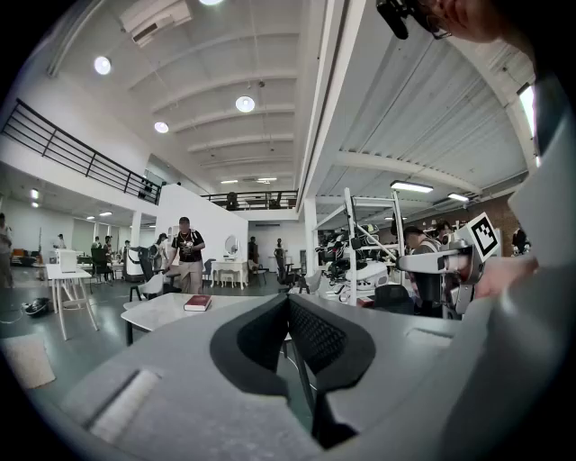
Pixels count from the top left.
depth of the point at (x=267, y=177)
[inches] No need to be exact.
The point at (x=267, y=177) sits about 354 inches away.

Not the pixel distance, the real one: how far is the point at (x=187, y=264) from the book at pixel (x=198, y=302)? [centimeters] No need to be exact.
I'd say 183 centimeters.

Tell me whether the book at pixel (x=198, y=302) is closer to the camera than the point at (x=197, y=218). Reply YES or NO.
YES

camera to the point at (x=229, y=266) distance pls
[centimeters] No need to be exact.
I'd say 387 centimeters.

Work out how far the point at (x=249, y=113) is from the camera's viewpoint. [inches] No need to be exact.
181 inches.

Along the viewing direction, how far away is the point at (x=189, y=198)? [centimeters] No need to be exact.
Looks like 451 centimeters.

